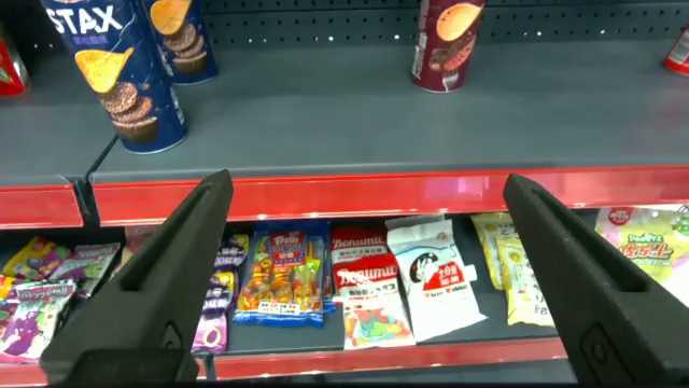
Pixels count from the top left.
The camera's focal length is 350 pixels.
open gripper how much for the snack bags at (355, 286) in m? Digits only.
0.108
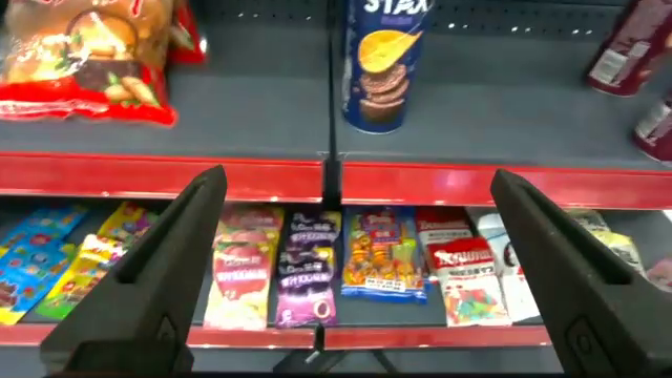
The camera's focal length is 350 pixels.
open gripper how much for the packets at (314, 274) in m? Digits only.
0.120
